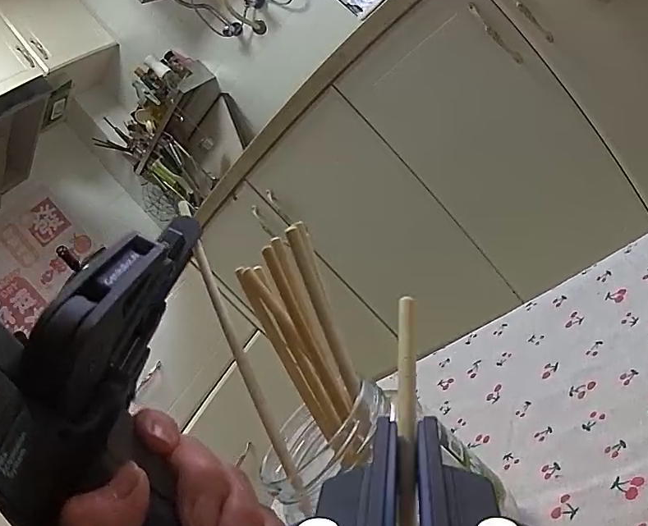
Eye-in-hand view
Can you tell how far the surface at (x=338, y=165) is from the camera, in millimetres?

1141 millimetres

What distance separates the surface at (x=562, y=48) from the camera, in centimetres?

77 centimetres

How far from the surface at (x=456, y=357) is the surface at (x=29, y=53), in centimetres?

198 centimetres

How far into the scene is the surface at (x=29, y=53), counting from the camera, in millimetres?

1609 millimetres

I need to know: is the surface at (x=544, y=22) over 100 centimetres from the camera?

no

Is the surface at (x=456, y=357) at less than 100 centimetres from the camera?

yes

